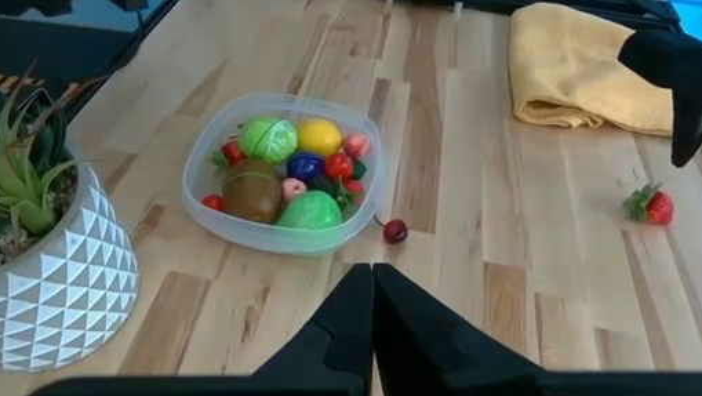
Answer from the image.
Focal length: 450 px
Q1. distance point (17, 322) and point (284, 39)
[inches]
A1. 18.5 inches

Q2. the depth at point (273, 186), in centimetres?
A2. 38.2 centimetres

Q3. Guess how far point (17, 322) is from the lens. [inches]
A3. 9.6 inches

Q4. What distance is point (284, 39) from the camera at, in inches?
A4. 23.8 inches

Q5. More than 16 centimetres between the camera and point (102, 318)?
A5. yes

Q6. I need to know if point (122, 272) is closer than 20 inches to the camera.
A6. yes

